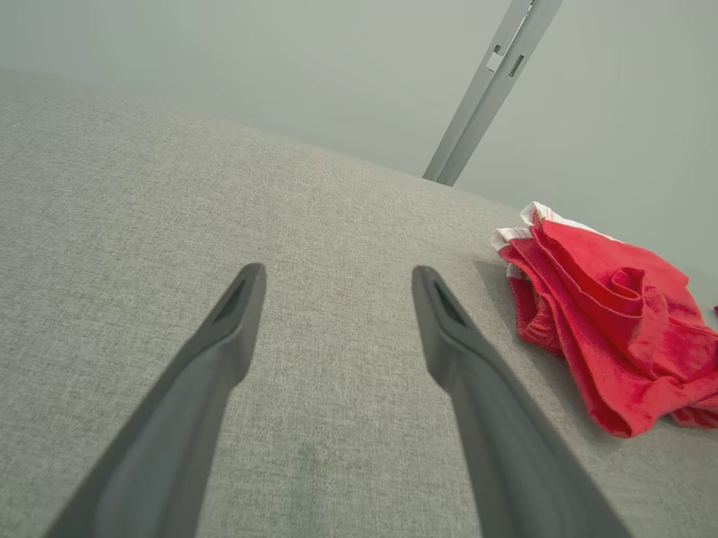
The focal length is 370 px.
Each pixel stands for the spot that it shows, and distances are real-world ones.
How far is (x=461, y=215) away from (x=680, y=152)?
648 millimetres

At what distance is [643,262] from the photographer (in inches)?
10.96

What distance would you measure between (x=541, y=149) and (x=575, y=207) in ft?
0.557

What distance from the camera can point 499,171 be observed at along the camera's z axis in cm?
76.0

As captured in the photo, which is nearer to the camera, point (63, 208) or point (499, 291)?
point (63, 208)

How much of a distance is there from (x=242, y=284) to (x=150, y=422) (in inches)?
1.59

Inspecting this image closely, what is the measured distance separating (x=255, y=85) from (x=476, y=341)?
0.678 meters

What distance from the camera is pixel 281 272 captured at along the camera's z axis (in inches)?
8.77

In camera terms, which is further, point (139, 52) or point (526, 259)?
point (139, 52)

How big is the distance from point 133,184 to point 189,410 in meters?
0.226

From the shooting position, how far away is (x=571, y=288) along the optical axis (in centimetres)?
23.1

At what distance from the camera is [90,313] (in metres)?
0.161

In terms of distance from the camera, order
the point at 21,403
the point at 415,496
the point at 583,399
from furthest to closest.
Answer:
the point at 583,399 → the point at 415,496 → the point at 21,403

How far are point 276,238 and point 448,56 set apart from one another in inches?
21.19

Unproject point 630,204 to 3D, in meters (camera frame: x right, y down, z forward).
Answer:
(0.571, -0.138, 0.805)

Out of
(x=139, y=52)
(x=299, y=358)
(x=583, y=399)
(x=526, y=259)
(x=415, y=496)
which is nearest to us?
(x=415, y=496)

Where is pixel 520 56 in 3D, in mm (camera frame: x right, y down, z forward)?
(273, -360, 620)

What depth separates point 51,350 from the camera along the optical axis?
14.3cm

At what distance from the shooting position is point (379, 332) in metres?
0.216

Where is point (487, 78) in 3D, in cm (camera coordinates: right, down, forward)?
(22.3, -33.2, 63.9)

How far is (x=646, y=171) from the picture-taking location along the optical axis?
2.483 feet

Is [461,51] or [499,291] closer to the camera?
[499,291]

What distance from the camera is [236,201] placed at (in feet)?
0.846
